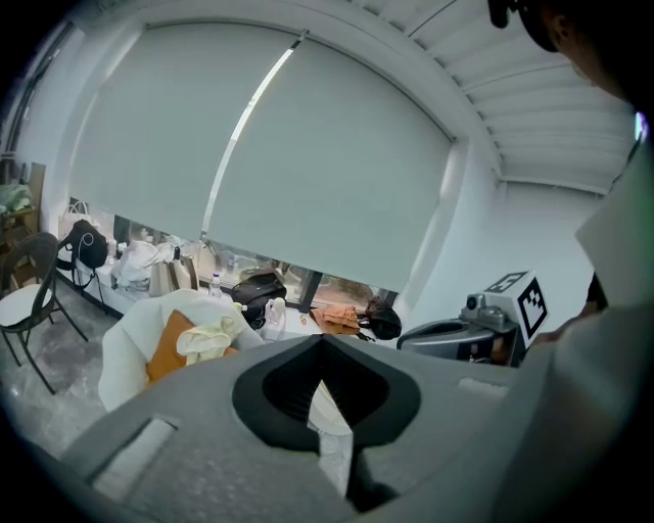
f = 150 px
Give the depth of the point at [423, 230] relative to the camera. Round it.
It's roughly 134 cm from the lens.
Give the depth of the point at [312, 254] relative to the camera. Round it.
It's roughly 109 cm from the lens.
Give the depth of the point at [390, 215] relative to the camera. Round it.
It's roughly 119 cm from the lens.
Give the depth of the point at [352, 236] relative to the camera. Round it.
It's roughly 114 cm from the lens.
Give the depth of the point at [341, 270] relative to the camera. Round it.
It's roughly 120 cm from the lens.
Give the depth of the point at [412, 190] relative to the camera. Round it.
It's roughly 118 cm from the lens.
